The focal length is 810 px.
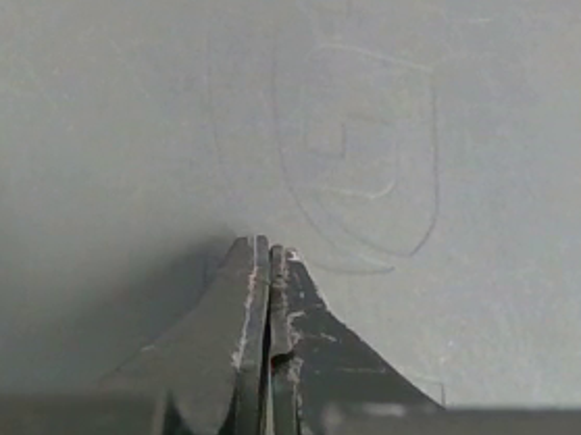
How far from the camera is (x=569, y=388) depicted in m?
0.168

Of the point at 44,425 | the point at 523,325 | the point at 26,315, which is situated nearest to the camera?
the point at 44,425

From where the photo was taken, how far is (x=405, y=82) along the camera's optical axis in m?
0.171

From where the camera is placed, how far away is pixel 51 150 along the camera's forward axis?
5.86 inches

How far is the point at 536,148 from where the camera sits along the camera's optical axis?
177 mm

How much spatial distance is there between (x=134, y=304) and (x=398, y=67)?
74 millimetres

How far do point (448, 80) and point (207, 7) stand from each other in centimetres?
5.4

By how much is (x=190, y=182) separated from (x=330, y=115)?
0.106 ft

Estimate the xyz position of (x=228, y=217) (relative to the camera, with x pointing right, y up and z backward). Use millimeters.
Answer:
(-12, 0, -156)

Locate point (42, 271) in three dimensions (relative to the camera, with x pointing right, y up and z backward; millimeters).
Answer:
(-44, -9, -144)

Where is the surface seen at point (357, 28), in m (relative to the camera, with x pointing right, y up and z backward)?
(0.014, 0.040, -0.171)

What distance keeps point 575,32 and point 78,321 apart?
12.7 centimetres

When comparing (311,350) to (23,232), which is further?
(23,232)

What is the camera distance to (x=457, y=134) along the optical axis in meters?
0.172

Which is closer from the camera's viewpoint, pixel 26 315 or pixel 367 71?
pixel 26 315

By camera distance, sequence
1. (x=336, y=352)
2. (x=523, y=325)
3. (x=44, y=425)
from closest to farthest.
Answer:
(x=44, y=425) → (x=336, y=352) → (x=523, y=325)

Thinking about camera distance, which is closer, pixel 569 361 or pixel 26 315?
pixel 26 315

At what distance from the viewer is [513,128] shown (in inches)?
6.94

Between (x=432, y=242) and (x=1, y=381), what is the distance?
0.085m

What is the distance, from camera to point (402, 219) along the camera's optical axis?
0.165 metres

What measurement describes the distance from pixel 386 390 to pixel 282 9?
0.103m

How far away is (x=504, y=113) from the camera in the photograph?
0.177 m

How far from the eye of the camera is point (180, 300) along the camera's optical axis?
150 mm
